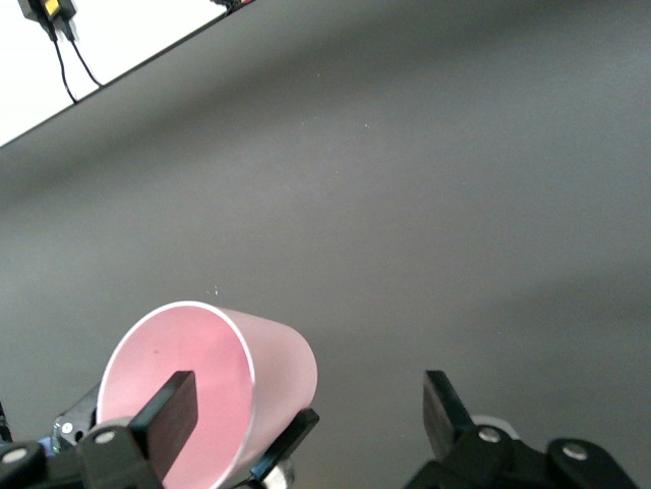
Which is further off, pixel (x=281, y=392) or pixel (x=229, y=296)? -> Pixel (x=229, y=296), by depth.
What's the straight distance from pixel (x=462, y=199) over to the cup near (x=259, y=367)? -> Best guess: 433 millimeters.
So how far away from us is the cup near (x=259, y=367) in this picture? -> Approximately 186 millimeters.
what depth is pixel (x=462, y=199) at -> About 540 millimeters from the camera.
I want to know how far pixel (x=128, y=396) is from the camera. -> Somewhere near 208 millimeters.
